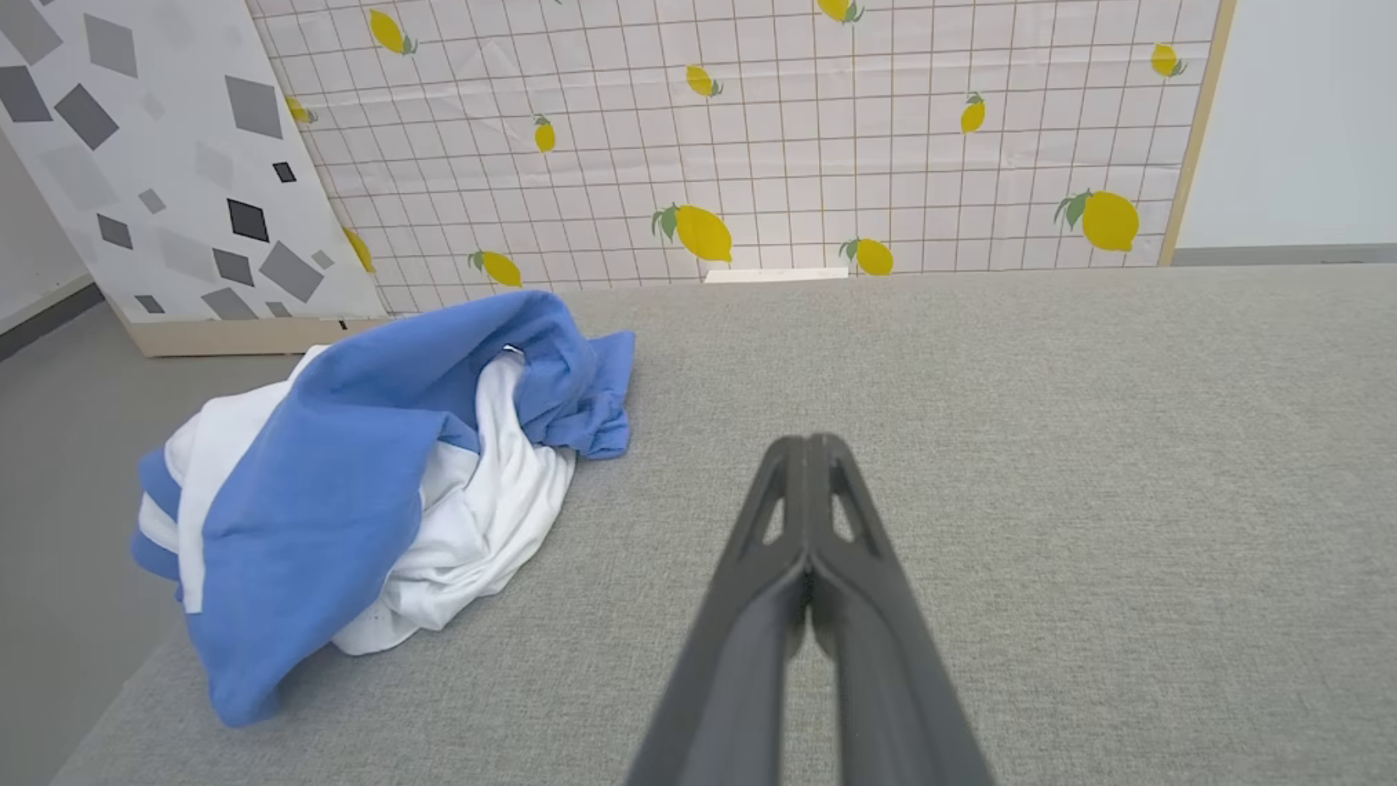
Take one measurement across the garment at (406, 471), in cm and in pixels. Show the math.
Actual size ≈ 22.0 cm
Endpoints: (180, 589), (632, 355)
Size in pixels = √((632 − 180)² + (589 − 355)²) = 509 px
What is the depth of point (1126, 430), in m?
0.328
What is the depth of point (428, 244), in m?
1.058
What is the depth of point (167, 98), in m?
0.937
